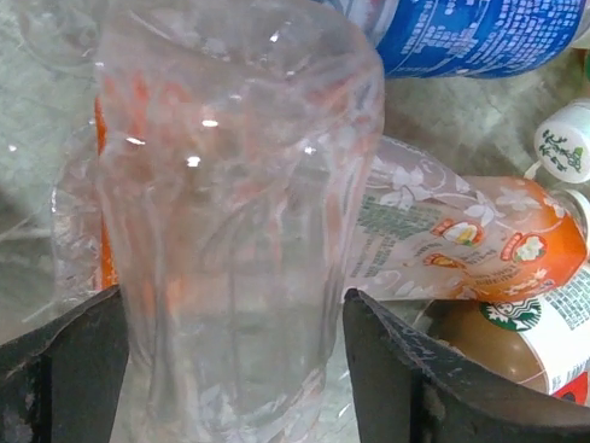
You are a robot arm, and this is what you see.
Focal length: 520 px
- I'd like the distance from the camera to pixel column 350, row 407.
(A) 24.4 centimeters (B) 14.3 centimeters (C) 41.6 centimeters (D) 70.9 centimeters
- (A)
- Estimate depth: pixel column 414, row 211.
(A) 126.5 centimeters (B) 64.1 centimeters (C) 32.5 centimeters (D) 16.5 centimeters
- (D)
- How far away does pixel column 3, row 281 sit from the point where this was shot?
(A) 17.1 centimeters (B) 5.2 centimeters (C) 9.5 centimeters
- (A)
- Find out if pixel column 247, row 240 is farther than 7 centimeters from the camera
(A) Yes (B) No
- (A)
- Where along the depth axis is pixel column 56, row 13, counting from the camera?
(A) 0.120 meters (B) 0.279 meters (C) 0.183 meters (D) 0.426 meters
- (A)
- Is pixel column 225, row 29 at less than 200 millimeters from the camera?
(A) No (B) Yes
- (B)
